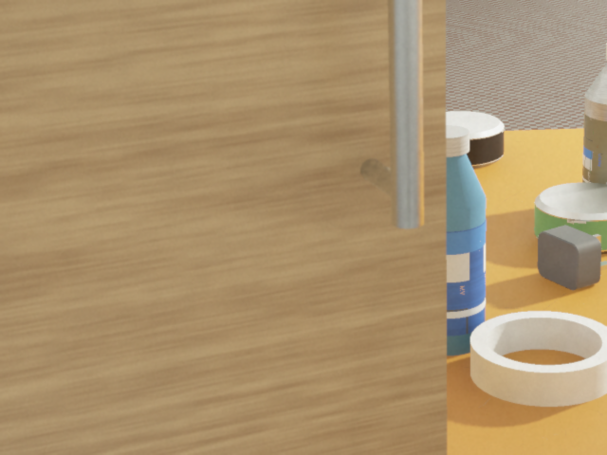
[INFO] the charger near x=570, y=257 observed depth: 44.1 inches.
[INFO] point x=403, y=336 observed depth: 21.5 inches.
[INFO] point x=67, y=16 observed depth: 18.3 inches.
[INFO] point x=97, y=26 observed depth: 18.4 inches.
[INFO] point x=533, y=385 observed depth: 37.4 inches.
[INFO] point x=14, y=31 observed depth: 18.1 inches.
